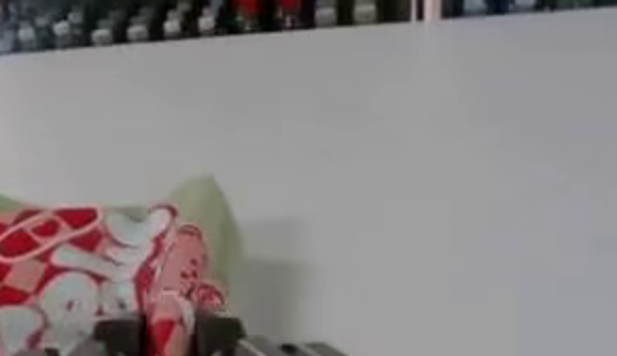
Along the viewing direction, how far away is the surface at 151,28?
About 142.3 cm.
How far off is the surface at 183,96 from whoever took this picture?
About 42.6 cm.
When you look at this picture and think about how far things are from the camera, which would you say is nearer, the surface at 376,62 or the surface at 503,134?
The surface at 503,134.
